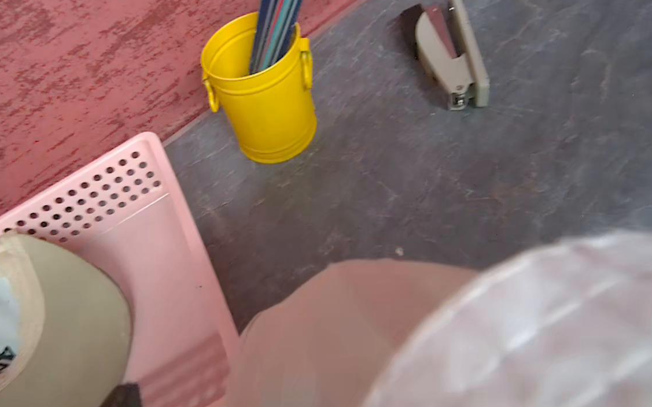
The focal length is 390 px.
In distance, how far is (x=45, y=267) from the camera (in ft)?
1.067

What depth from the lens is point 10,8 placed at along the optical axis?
29.7 cm

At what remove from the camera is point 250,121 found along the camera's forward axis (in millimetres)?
374

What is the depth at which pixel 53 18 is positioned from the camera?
0.326 m

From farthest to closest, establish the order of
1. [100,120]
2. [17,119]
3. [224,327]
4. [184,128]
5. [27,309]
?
[184,128], [100,120], [17,119], [27,309], [224,327]

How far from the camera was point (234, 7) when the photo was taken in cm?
45.6

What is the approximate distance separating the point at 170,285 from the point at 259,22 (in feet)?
0.805

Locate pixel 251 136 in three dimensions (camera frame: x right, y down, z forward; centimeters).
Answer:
(-7.9, -6.6, 39.5)

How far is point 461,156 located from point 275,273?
20.1 centimetres

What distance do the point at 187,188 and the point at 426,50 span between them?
0.296m

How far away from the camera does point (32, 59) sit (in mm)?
332

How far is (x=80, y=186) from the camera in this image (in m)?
0.358

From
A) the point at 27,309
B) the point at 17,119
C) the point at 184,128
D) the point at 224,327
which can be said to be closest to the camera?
the point at 224,327

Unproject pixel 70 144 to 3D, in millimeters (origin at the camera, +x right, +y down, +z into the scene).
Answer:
(-304, -66, 410)

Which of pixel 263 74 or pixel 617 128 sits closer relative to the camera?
pixel 263 74

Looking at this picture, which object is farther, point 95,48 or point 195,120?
point 195,120

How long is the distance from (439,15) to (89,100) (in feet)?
1.339

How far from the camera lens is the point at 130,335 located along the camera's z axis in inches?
13.18

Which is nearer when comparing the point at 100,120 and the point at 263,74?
the point at 263,74

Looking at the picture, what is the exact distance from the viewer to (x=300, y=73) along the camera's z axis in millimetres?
364

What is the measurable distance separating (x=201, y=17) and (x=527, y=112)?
13.93 inches

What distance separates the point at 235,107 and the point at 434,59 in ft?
0.704

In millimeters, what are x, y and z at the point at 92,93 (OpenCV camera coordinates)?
(-266, -117, 394)
